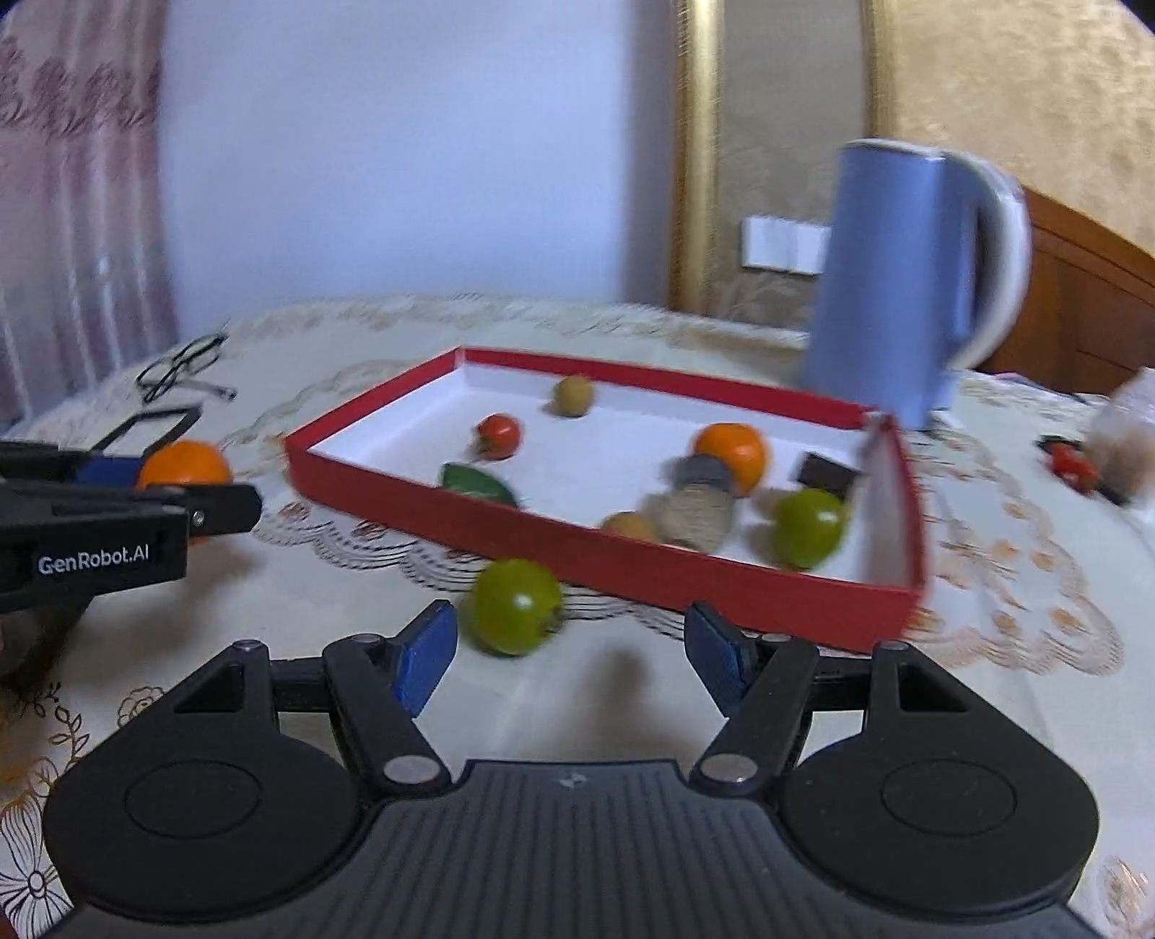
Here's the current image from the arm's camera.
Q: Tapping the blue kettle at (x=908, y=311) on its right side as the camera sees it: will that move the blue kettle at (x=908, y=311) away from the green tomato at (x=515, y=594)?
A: no
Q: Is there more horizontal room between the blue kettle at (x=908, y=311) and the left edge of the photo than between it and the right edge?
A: yes
